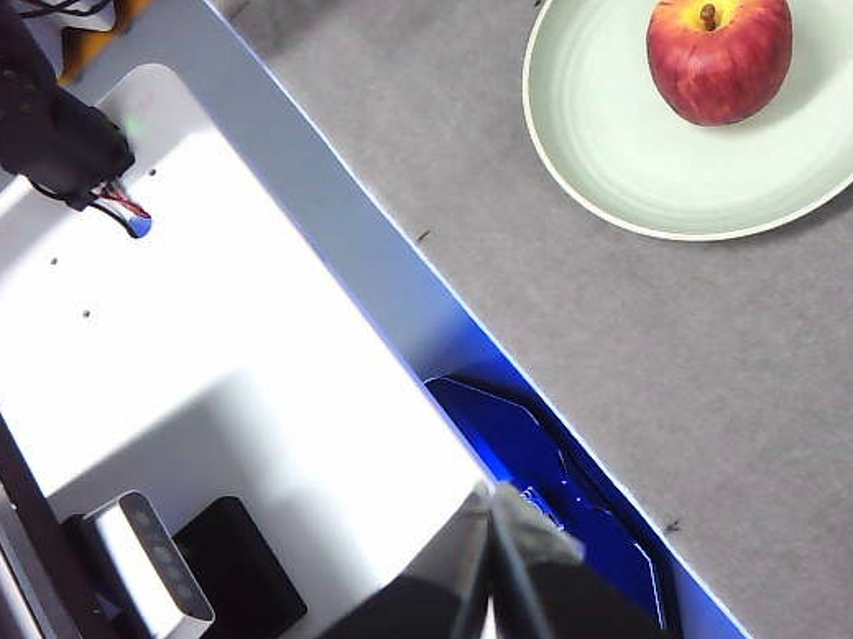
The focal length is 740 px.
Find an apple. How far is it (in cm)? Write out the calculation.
Location: (719, 46)
Edge pixels: (646, 49), (791, 49)
Apparent size = 791 - 646 = 145 px
True size ≈ 6.7 cm
Depth = focal length · true size / apparent size = 740 · 6.7 / 145 = 34.2 cm
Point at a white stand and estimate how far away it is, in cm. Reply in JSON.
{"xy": [202, 399], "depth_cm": 46.1}
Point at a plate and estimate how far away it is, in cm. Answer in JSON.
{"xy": [612, 137], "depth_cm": 42.6}
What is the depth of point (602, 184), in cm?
41.8
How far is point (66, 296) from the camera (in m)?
0.503
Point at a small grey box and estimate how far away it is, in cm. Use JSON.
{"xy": [148, 569], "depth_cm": 32.2}
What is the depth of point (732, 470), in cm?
37.9
